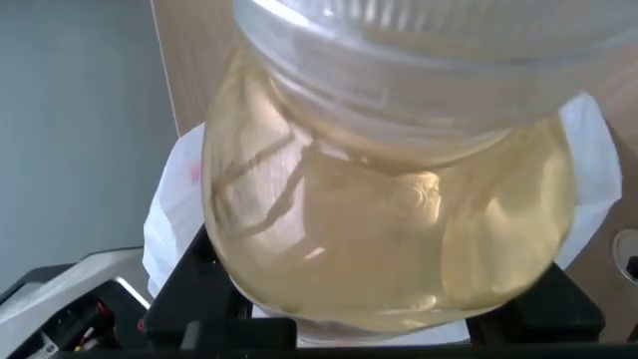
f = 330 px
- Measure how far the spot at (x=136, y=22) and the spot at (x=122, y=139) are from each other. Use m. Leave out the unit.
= 0.536
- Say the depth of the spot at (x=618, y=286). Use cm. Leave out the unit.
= 29.4
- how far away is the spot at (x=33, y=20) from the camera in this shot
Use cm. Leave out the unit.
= 125.6
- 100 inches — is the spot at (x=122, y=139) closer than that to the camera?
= Yes
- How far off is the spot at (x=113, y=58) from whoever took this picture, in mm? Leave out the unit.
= 1201
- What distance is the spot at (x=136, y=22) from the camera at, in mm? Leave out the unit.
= 1280
